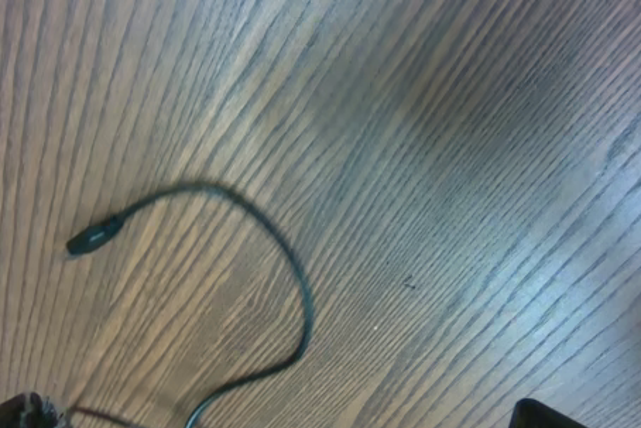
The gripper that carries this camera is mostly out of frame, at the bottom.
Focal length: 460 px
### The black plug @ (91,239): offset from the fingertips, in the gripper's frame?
11.8 cm to the left / 3.5 cm down / 17.9 cm forward

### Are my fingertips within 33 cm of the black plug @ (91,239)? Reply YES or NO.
YES

